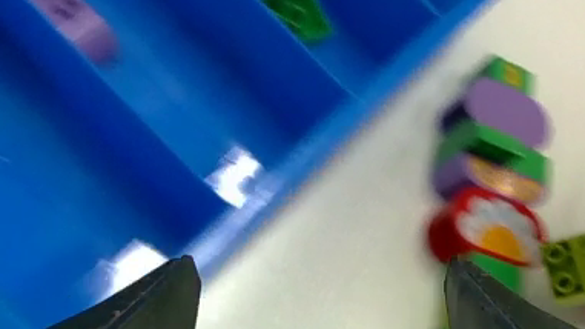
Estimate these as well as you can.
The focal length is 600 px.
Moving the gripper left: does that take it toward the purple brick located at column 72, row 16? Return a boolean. true
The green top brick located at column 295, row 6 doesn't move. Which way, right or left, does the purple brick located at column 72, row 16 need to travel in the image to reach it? right
